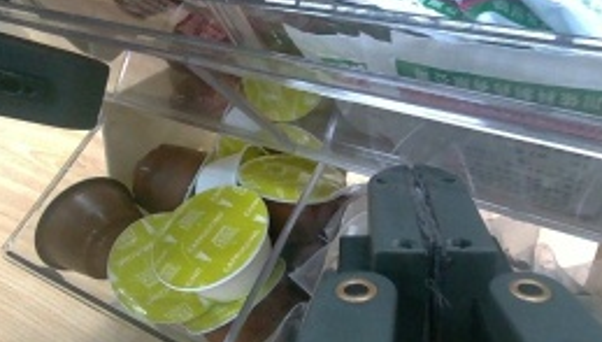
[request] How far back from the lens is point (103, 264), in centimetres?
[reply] about 25.0 centimeters
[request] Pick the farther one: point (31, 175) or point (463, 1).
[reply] point (31, 175)
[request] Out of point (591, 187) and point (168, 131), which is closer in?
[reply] point (591, 187)
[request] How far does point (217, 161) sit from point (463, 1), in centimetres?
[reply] about 17.4 centimeters
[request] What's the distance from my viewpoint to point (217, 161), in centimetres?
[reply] about 27.4 centimeters
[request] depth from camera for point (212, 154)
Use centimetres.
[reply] about 28.4 centimeters
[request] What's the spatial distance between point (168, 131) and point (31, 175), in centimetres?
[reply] about 22.1 centimeters
